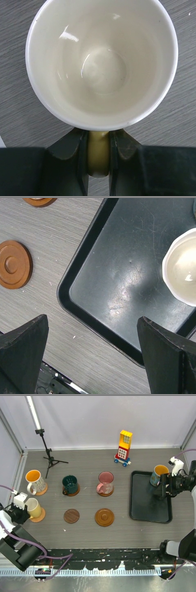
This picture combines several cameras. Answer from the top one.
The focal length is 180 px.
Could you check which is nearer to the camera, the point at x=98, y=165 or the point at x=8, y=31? the point at x=98, y=165
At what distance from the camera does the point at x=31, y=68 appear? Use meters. 0.092 metres
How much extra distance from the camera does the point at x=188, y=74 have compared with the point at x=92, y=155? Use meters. 0.108 metres
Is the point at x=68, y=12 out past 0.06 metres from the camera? yep
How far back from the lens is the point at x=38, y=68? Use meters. 0.098 metres
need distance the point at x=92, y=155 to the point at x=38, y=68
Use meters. 0.058 metres
